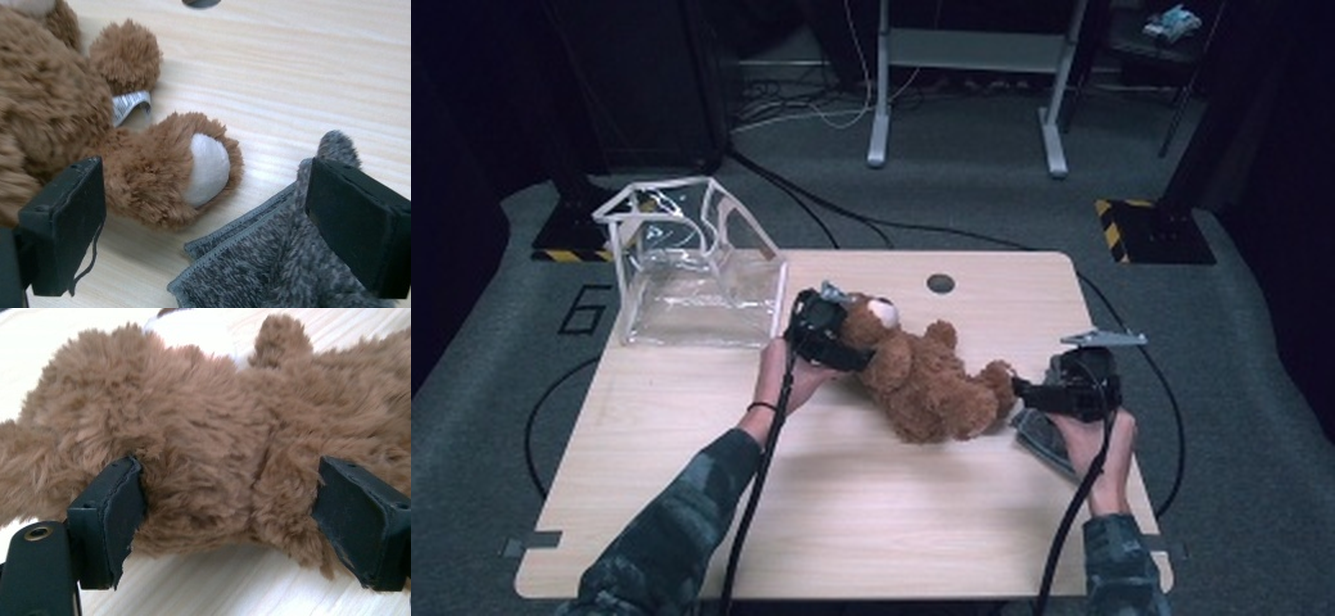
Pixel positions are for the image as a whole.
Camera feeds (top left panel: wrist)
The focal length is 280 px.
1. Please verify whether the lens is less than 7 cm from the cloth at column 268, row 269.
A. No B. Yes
A
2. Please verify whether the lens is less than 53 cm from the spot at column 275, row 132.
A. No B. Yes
B
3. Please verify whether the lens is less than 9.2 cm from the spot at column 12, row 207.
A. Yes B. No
B
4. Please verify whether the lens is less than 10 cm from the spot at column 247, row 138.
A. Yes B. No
B
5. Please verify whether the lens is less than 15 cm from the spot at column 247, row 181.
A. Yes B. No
B
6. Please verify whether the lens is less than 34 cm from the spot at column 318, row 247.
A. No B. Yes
B
